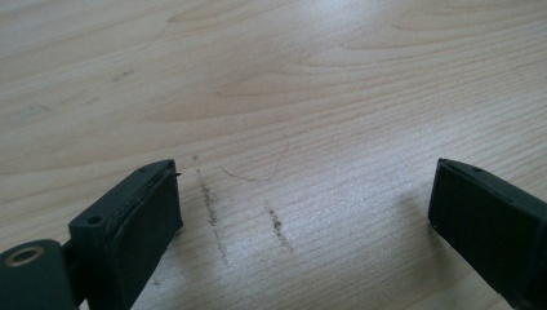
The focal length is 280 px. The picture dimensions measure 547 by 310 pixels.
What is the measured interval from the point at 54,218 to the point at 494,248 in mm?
137

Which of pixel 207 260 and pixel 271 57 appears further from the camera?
pixel 271 57

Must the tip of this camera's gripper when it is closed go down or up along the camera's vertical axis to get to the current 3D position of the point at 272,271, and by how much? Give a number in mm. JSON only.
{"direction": "down", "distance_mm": 32}

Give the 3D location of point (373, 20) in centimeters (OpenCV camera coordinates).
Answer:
(5.0, -6.7, 13.8)

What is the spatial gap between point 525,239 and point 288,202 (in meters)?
0.064

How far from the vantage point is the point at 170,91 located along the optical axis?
0.406 feet

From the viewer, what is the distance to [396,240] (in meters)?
0.094

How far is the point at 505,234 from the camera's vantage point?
0.062m

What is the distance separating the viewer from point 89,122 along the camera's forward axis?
11.8 centimetres

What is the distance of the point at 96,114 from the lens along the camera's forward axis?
4.72 inches

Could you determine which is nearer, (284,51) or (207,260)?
(207,260)

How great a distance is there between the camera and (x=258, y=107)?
118mm

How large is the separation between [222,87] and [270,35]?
37mm

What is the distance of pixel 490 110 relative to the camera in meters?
0.114

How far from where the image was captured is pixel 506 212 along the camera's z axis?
0.061m

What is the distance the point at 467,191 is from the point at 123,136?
12.1 centimetres

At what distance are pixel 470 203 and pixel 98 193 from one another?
0.397 feet

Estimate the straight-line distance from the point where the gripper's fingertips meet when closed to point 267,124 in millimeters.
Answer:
23

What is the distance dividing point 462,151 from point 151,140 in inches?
4.83

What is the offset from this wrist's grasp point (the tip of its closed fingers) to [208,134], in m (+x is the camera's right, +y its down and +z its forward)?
(-0.037, -0.015, 0.001)

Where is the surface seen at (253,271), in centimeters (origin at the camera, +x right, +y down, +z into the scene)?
(-0.6, 3.9, 9.2)

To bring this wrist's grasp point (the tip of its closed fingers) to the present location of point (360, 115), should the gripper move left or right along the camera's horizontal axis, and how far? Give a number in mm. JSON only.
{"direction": "right", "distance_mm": 26}

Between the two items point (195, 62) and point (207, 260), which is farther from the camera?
point (195, 62)

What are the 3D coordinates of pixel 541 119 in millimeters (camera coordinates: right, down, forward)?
(108, -14, 111)

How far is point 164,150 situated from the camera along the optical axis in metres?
0.112
